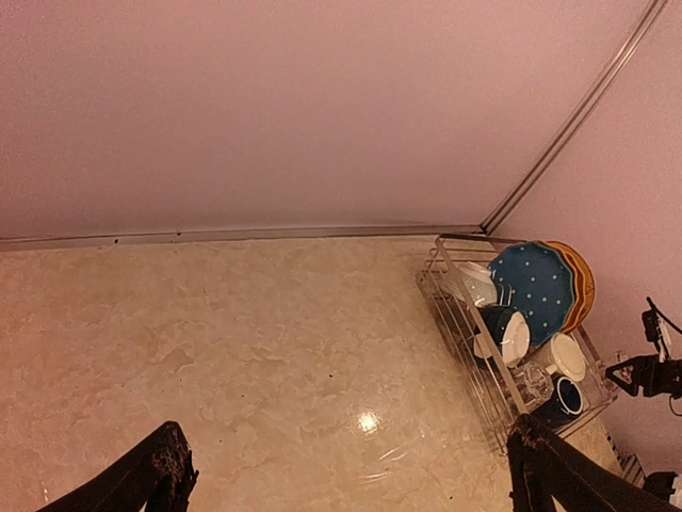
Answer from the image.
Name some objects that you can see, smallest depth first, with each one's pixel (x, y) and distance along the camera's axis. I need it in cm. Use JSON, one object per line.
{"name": "clear glass cup", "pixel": [535, 386], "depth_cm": 48.7}
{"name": "dark blue mug", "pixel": [566, 403], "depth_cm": 49.4}
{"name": "white cup", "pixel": [562, 354], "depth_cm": 57.1}
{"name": "metal dish rack", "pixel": [494, 394], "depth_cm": 59.9}
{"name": "white bowl", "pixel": [476, 280], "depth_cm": 60.4}
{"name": "blue plate", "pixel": [531, 276], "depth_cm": 64.9}

